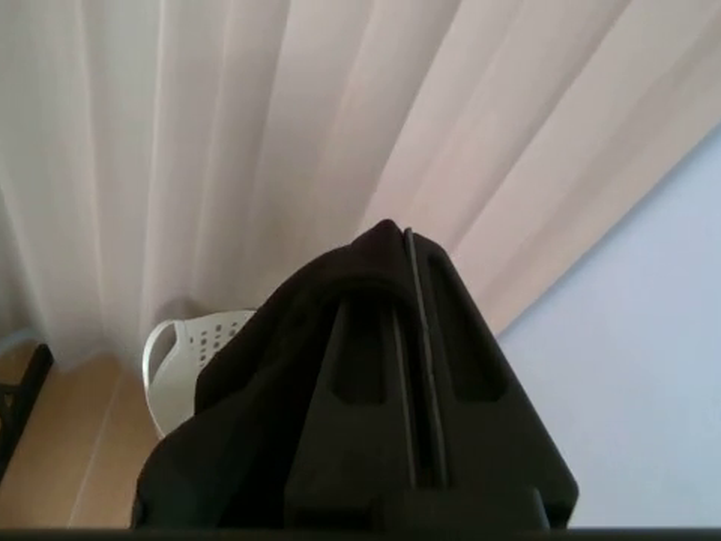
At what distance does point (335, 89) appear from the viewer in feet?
2.169

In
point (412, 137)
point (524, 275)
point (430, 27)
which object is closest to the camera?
point (430, 27)

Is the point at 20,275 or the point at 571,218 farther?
the point at 20,275

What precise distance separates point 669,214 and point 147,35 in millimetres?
764

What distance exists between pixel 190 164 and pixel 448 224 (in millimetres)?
437

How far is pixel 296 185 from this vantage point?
2.623 feet

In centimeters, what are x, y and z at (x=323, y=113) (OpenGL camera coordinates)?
(-5.2, 22.2, -69.2)

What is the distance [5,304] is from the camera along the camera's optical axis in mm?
1100

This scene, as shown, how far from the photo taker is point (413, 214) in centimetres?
83.0

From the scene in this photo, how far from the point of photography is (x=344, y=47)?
2.016ft

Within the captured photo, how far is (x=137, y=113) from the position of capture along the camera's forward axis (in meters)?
0.674

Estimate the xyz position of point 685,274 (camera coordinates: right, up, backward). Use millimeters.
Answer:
(470, -6, -699)

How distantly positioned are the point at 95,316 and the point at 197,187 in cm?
55.3

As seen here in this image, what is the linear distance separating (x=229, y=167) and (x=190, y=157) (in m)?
0.061

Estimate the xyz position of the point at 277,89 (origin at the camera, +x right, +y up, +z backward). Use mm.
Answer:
(-112, 243, -658)

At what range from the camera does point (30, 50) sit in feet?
2.160

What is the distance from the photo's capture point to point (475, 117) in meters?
0.677

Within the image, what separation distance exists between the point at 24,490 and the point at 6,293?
427 mm

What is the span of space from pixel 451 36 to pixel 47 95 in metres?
0.587

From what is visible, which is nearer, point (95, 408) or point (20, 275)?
point (20, 275)

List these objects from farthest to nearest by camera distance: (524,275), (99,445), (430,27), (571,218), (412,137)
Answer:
(99,445)
(524,275)
(571,218)
(412,137)
(430,27)

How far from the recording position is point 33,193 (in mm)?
808
